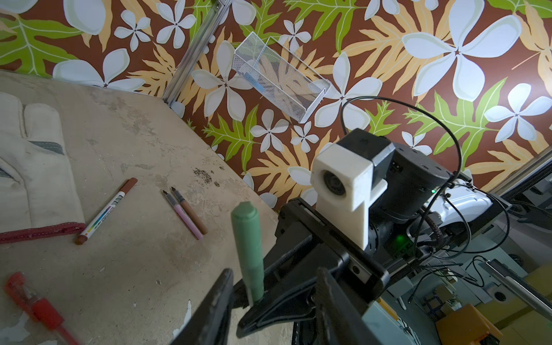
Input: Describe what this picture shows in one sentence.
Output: A robot gripper holds a green stick-like object above a worn beige tabletop with pens and a work glove on it, in front of a wall with a bold floral pattern.
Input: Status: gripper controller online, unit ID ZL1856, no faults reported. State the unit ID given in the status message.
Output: ZL1856
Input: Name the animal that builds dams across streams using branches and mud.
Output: The beaver
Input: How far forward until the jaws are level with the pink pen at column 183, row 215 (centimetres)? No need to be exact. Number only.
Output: 25
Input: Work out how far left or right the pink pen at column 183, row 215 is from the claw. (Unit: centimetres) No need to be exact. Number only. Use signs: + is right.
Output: -18
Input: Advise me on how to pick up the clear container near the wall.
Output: Grip it gently by its sides.
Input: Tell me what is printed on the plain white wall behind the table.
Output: The wall isn't plain white; it has a floral and leaf pattern on a reddish-brown background.
